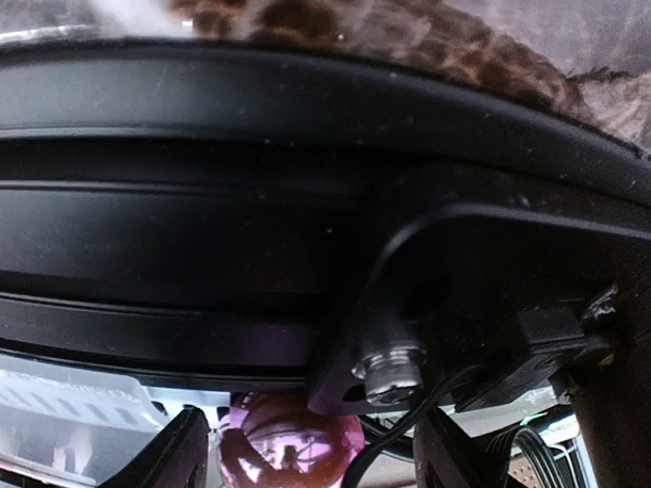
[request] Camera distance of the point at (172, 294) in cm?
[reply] About 6.2 cm from the camera.
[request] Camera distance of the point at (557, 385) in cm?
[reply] About 8.4 cm from the camera.
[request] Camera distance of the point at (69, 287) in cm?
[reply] About 5.9 cm from the camera.
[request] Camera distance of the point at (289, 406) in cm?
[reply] About 9.5 cm from the camera.
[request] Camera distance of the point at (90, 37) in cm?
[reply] About 2.9 cm from the camera.
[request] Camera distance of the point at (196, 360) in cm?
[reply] About 8.0 cm from the camera.
